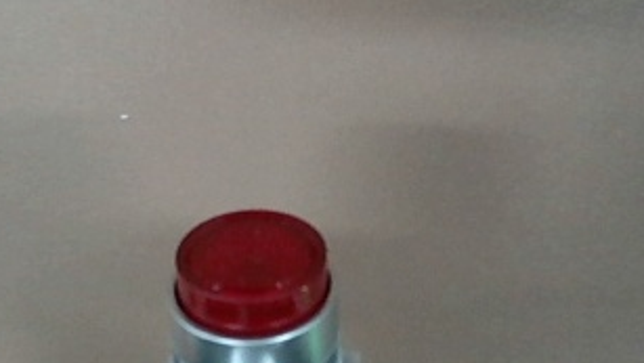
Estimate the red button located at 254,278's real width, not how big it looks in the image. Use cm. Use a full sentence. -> A grasp on the red button located at 254,278 requires a jaw opening of about 2.3 centimetres.
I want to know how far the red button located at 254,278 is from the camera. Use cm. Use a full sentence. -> Seen from the camera, the red button located at 254,278 lies at a depth of 12.2 centimetres.
